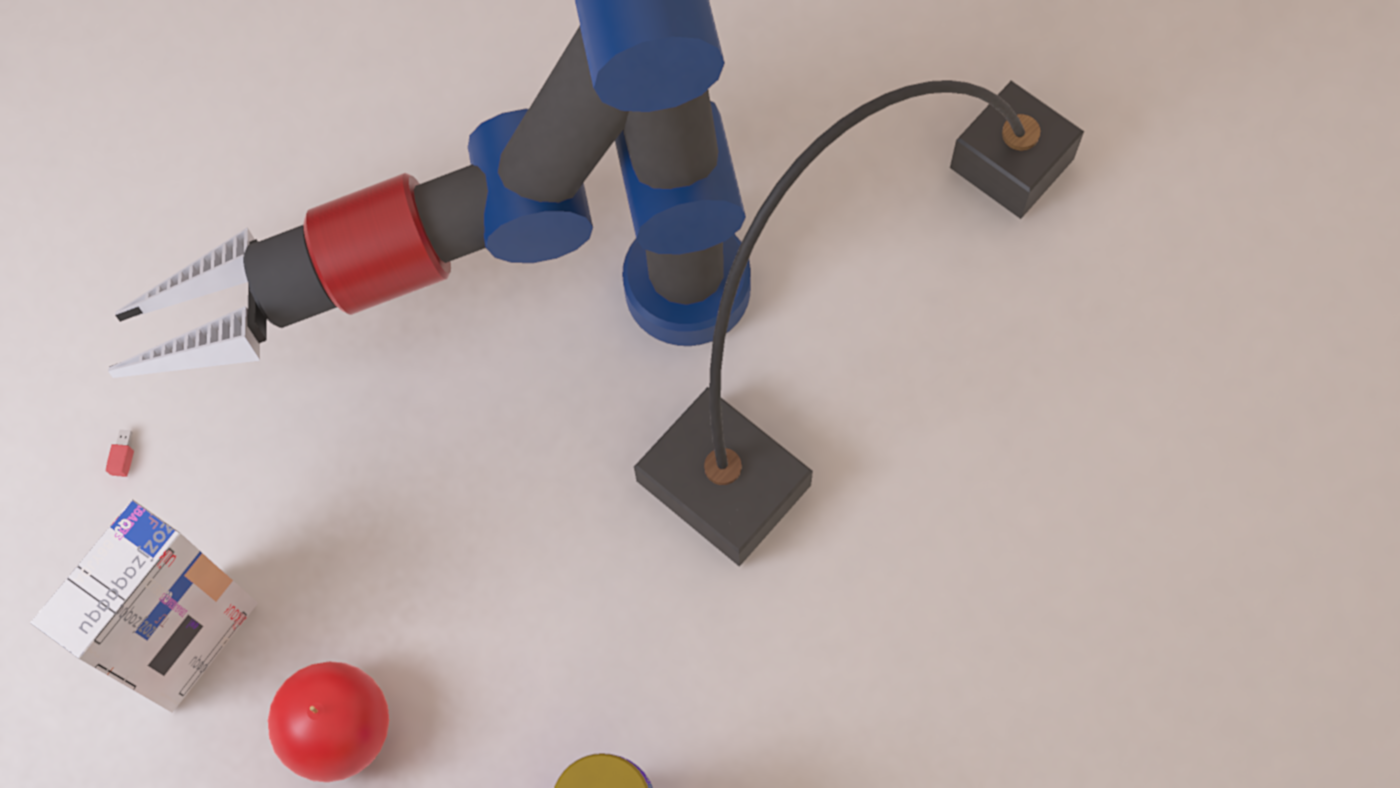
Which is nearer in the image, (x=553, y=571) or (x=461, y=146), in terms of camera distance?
(x=553, y=571)

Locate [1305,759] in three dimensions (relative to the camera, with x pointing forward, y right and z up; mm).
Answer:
(1109, 395, -239)

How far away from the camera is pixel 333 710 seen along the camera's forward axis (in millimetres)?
1067

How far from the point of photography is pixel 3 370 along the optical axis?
1232 mm

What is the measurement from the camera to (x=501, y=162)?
3.529 ft

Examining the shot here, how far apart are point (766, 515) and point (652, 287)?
0.187 m

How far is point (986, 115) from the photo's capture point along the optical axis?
1234 mm

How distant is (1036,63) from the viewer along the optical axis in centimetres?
130.1

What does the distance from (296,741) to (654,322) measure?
37.2 centimetres

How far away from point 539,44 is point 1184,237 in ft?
1.673

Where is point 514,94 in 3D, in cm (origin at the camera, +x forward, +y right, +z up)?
(130.4, -14.2, 23.0)

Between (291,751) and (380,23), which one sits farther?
(380,23)

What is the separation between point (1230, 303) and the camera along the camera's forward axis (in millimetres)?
1226

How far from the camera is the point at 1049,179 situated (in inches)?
48.85

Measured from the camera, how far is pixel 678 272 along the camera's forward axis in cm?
115.0

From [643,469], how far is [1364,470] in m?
0.500

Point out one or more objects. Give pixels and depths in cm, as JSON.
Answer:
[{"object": "box", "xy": [146, 608], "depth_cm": 102.0}]

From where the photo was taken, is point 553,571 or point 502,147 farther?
point 553,571
